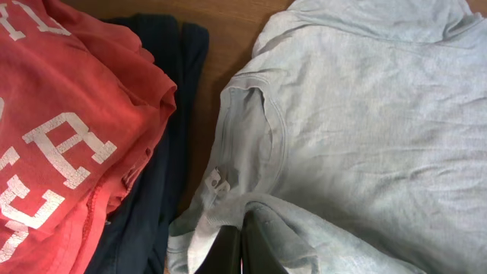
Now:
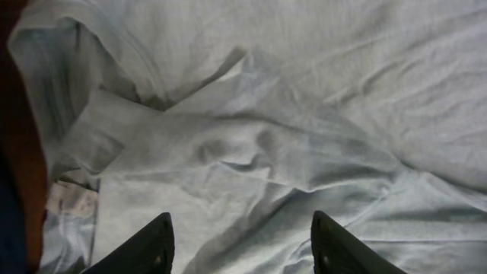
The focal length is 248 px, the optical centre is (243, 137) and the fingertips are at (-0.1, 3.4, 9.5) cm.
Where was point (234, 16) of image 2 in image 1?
[340, 110]
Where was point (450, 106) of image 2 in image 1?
[472, 207]
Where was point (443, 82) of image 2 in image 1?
[469, 189]
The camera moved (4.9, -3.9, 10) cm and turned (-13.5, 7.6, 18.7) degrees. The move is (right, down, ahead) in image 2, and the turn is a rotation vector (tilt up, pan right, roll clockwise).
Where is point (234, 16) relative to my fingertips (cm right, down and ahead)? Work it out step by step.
In image 1: (340, 110)
Lens distortion: small
Without the rotation = (340, 110) rotated by (13.5, -7.6, -18.7) degrees = (286, 25)
Parallax in x = 286 - 234 = 52 px
Pixels from centre = 286 - 243 = 43 px
Depth = (focal length × move right - pixels from centre × move ahead) / parallax = (248 × 4.9 - 43 × 10) / 52 = (1215.2 - 430) / 52 = 785.2 / 52 = 15.1 cm
Right of the camera = (x - centre x) × depth / focal length = (234 - 243) × 15.1 / 248 = -0.5 cm
Down from the camera = (y - centre y) × depth / focal length = (16 - 137) × 15.1 / 248 = -7.4 cm
From the fingertips = (right, down, depth) - fingertips = (-0.5, -7.4, 15.1) - (-0.1, 3.4, 9.5) = (-0.4, -10.8, 5.6) cm
Between the fingers? no
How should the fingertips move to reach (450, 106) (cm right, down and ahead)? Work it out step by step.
In image 1: (472, 207)
Lens distortion: small
Without the rotation = (472, 207) rotated by (13.5, -7.6, -18.7) degrees = (417, 81)
Parallax in x = 417 - 450 = -33 px
Pixels from centre = 417 - 243 = 174 px
Depth = (focal length × move right - pixels from centre × move ahead) / parallax = (248 × 4.9 - 174 × 10) / (-33) = (1215.2 - 1740) / (-33) = -524.8 / (-33) = 15.9 cm
Right of the camera ≈ 13.5 cm
Down from the camera ≈ -2.0 cm
From the fingertips = (right, down, depth) - fingertips = (13.5, -2.0, 15.9) - (-0.1, 3.4, 9.5) = (13.6, -5.4, 6.4) cm
Between the fingers? no
